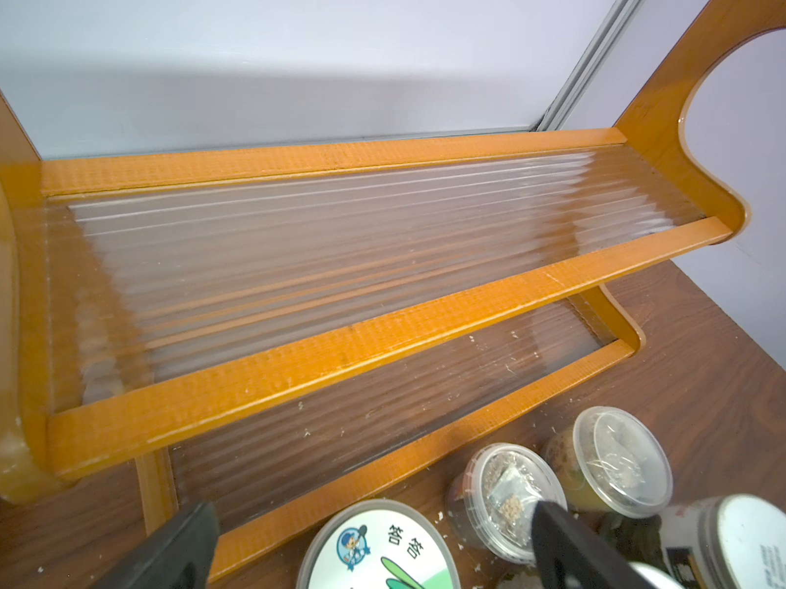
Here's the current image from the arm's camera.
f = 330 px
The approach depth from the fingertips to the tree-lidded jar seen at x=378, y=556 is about 35 mm.
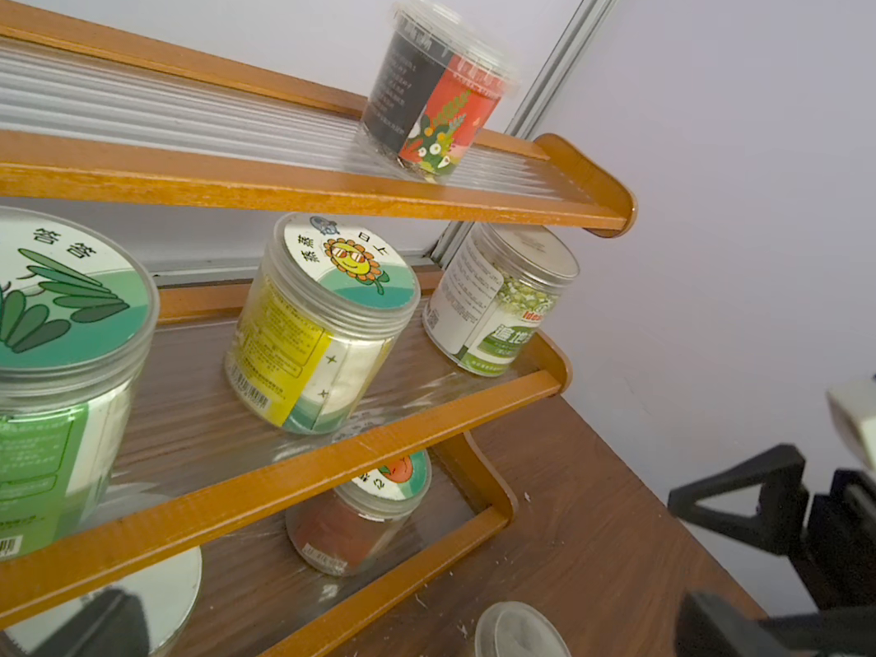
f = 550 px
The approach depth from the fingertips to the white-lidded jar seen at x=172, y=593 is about 98 mm.
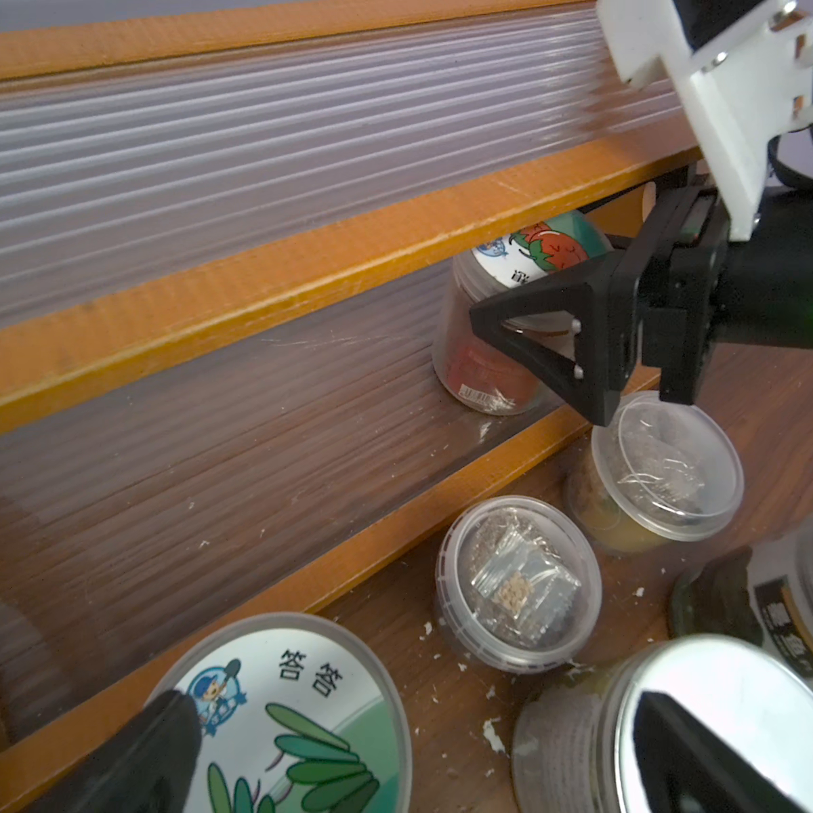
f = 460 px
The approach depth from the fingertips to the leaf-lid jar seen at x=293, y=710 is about 25 mm.
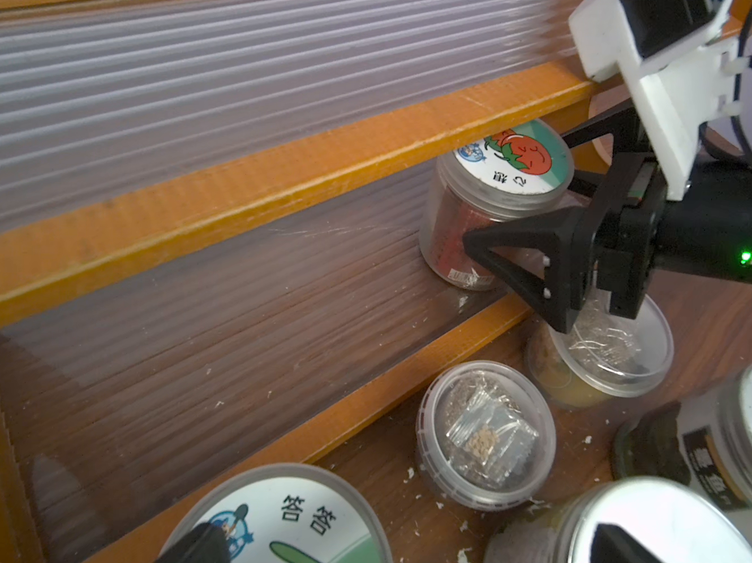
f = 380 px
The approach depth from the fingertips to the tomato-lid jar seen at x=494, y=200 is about 163 mm.
